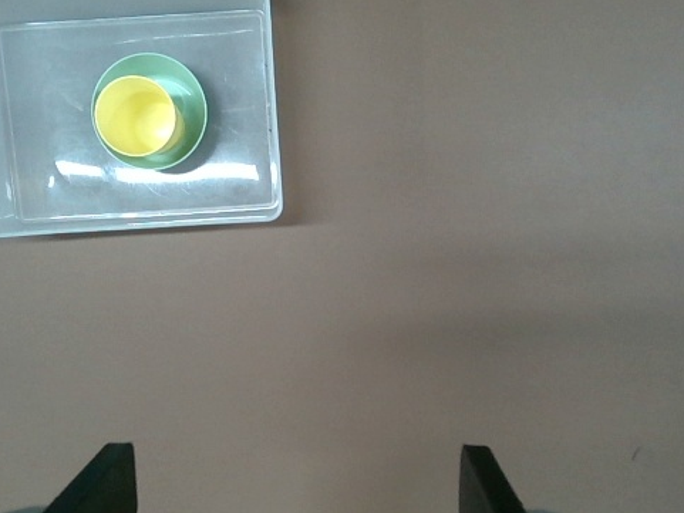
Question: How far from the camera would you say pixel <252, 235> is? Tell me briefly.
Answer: About 63 cm from the camera.

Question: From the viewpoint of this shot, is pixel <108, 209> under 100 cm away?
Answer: Yes.

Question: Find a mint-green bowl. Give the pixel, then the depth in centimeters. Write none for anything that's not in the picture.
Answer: <189, 122>, 57 cm

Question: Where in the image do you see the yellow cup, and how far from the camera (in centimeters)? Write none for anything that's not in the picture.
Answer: <137, 115>, 55 cm

